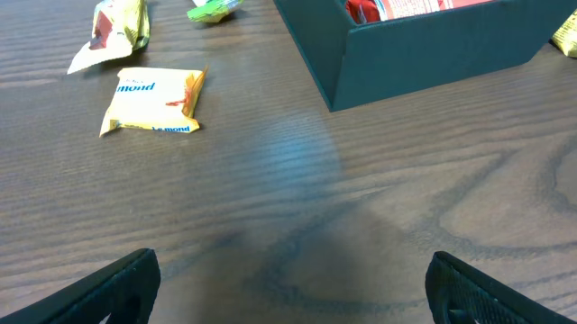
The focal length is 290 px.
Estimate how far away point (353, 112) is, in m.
0.244
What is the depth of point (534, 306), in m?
0.061
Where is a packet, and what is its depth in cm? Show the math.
Location: (153, 103)
Edge pixels: (111, 102), (196, 102)
Apparent size = 196 - 111 = 85 px
Physical size ≈ 6.1 cm
Distance from the camera = focal length × physical size / apparent size = 290 × 6.1 / 85 = 20.8 cm
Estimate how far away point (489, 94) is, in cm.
25.7
